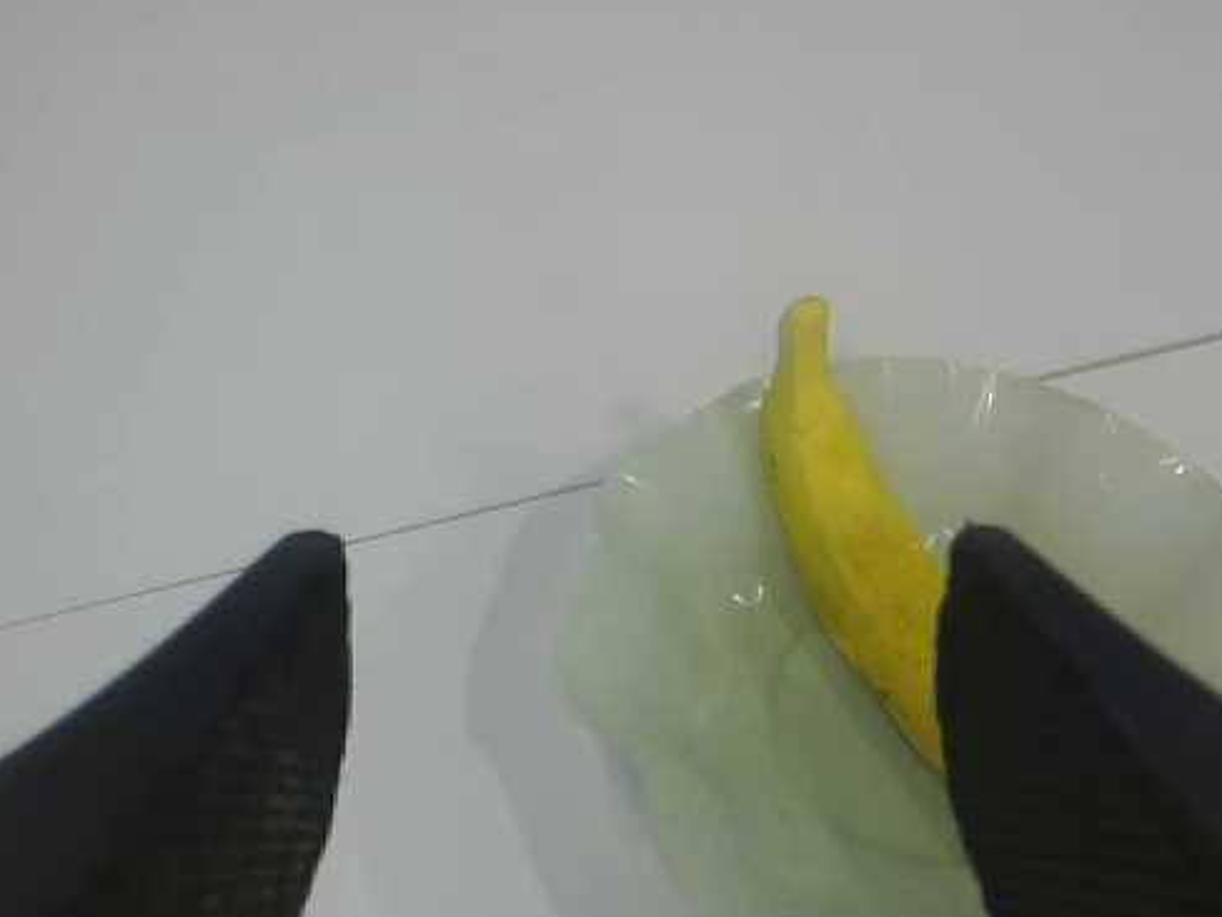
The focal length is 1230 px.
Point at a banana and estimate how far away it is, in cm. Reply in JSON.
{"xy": [857, 544], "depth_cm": 39.6}
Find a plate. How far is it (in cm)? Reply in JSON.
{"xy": [1170, 534], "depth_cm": 39.5}
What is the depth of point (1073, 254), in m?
0.565
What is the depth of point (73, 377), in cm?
51.8
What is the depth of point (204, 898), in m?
0.084
